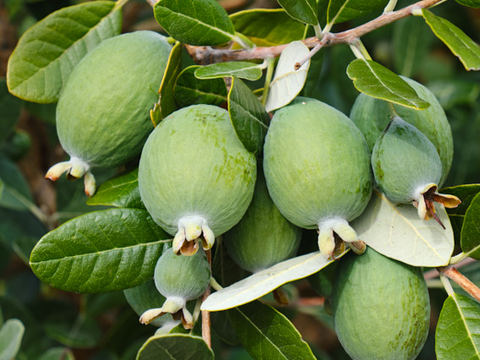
How far from the camera would you say the glossy dark green leaf at x=100, y=251 is? A rough figure will do.
It's roughly 31 cm from the lens.
What's the length of the vector from the spot at x=211, y=166 to the green feijoa fruit at x=109, y=105? A rough figure will do.
It comes to 5 cm.
Tell me how far into the scene the small unripe fruit at x=381, y=319 sits, measured from the camera. A rough figure will do.
30 cm.
